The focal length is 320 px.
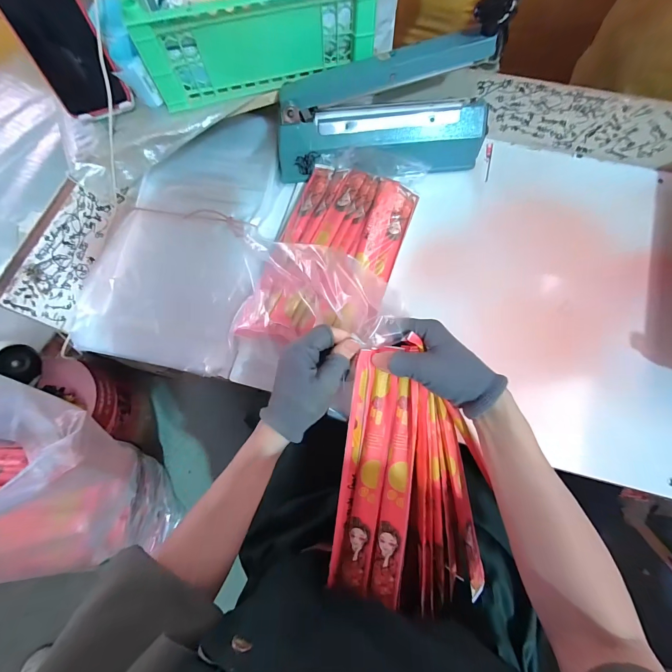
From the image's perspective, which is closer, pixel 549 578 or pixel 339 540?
pixel 549 578

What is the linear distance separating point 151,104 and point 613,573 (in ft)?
2.292

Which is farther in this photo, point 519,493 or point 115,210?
point 115,210

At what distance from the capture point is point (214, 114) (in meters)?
0.418

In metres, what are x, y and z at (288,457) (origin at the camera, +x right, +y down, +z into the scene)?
(-0.063, 0.162, 0.423)

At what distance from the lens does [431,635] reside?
0.261m

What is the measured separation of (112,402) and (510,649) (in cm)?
80.0

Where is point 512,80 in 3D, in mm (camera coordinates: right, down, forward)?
(252, -363, 450)

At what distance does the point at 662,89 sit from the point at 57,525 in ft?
3.532

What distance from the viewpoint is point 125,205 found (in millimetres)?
489

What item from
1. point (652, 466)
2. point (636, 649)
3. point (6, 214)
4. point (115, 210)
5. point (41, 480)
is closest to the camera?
point (636, 649)

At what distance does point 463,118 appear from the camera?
44.8 centimetres

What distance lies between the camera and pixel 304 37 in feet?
1.285

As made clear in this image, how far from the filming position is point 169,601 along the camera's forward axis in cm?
26.6

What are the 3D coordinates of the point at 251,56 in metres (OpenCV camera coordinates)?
(-0.107, -0.352, 0.399)

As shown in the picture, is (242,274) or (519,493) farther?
(242,274)

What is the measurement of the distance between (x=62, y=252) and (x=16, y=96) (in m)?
0.586

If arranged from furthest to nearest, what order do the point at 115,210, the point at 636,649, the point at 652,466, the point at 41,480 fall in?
the point at 115,210, the point at 652,466, the point at 41,480, the point at 636,649

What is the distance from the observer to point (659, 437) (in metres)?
0.396

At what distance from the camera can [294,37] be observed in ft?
1.278

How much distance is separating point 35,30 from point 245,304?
1.216ft

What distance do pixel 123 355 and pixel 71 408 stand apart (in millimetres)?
84

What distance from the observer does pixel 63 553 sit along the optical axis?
459mm
